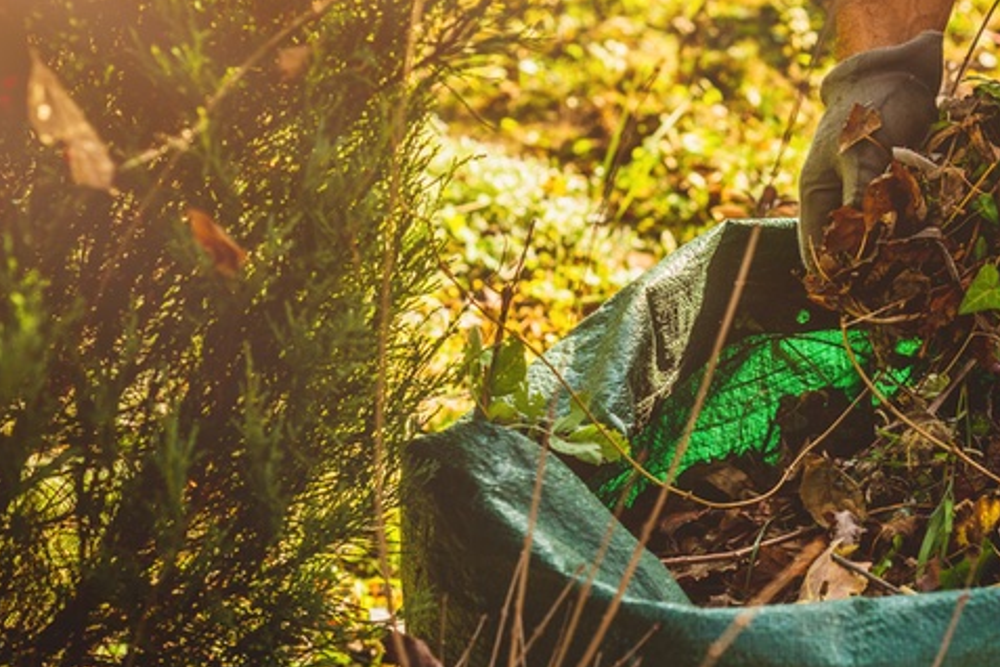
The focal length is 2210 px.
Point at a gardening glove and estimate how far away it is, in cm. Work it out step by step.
Location: (871, 154)
Endpoints: (799, 248), (931, 30)
Size in pixels = √((931 - 799)² + (248 - 30)²) = 255 px
Real size ≈ 16.8 cm
Distance = focal length × real size / size in pixels = 2210 × 16.8 / 255 = 145.6 cm
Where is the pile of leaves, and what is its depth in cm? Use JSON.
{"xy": [998, 403], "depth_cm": 147.4}
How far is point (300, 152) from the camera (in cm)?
124.5
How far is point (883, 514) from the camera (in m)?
1.421
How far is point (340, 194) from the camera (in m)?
1.244
